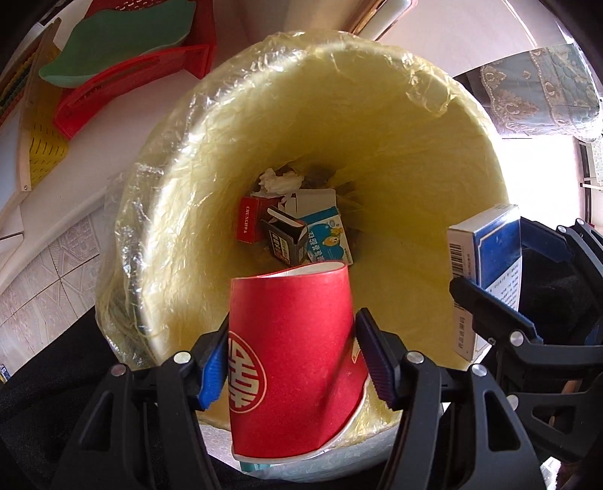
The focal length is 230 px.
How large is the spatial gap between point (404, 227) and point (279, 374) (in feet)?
0.707

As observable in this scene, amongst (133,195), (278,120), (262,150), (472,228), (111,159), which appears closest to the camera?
(133,195)

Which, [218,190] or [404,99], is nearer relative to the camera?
[404,99]

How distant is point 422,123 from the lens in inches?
4.30

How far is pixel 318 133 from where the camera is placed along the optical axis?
0.533ft

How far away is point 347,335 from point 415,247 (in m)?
0.176

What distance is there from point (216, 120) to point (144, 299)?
0.076 m

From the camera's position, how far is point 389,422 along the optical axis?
134 millimetres

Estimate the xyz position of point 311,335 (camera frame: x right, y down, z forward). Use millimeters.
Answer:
(5, 30, 80)

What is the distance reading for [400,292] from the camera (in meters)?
0.241

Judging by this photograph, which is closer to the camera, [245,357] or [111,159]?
[245,357]

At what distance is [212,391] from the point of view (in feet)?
0.230

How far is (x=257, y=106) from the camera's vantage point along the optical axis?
86mm

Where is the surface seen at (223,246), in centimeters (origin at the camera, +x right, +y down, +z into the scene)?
(-7.1, -0.7, 21.1)

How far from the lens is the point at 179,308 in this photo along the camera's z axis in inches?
4.26

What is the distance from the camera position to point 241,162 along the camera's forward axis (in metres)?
0.141

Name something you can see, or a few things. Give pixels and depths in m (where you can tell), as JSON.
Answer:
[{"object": "carton", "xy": [486, 271], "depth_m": 0.090}, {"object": "green dish", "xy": [124, 42]}, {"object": "red paper cup", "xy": [290, 339], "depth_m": 0.078}]

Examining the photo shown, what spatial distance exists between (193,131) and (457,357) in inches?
8.92
